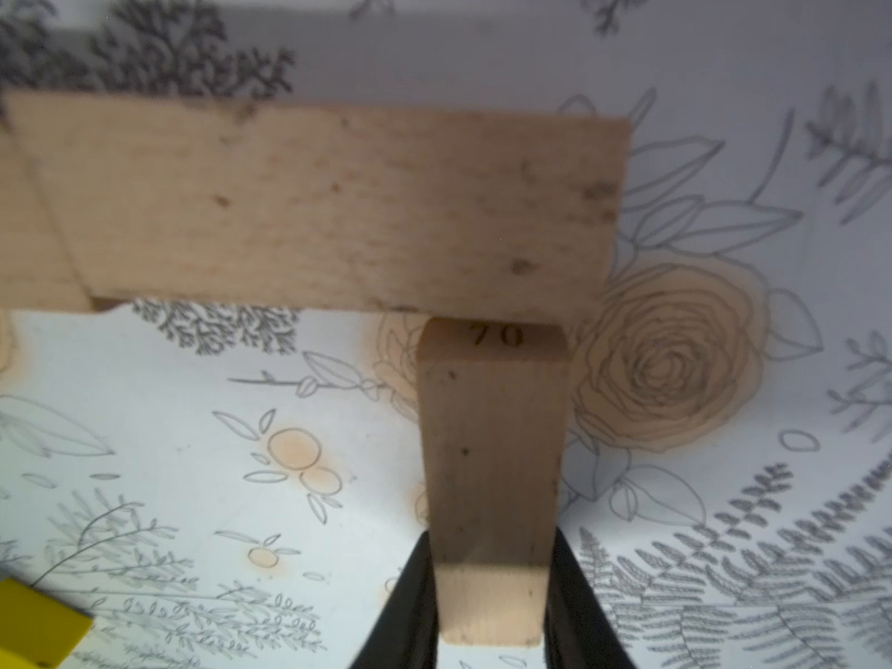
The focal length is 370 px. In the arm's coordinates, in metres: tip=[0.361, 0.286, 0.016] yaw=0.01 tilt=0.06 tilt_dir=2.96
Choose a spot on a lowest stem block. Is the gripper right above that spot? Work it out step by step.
Lowest stem block: pixel (479, 512)
Going straight down, the gripper lands at: (488, 550)
Offset right in the picture ≈ -0.001 m
Offset up in the picture ≈ 0.026 m
Picture right, in the arm's axes = (cos(yaw), sin(yaw)) = (cos(0.01), sin(0.01)) = (1.000, 0.010)
Picture up, in the arm's axes = (-sin(yaw), cos(yaw)) = (-0.010, 1.000)
Move = offset right · picture right + offset up · picture up = -0.001 · (1.000, 0.010) + 0.026 · (-0.010, 1.000) = (-0.001, 0.026) m
Target = tip + move = (0.361, 0.286) + (-0.001, 0.026) = (0.360, 0.312) m
Length of the move = √((-0.001)² + 0.026²) = 0.026 m
Lined up (within 0.02 m)? 0.026 ≥ 0.02, so no
